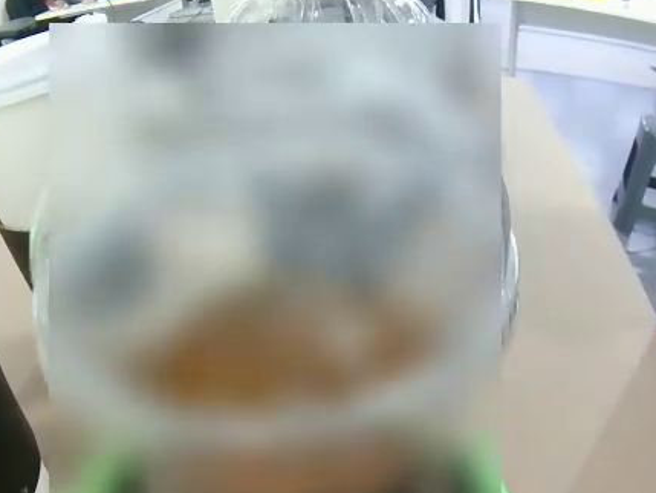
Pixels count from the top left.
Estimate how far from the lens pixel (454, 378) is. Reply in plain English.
Maybe 7.9 centimeters.

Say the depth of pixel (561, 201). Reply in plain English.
Approximately 40.6 centimeters.

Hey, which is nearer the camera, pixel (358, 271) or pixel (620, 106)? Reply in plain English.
I'd say pixel (358, 271).

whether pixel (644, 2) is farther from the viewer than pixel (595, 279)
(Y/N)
Y.

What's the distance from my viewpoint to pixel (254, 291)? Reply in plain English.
7.7 centimeters.

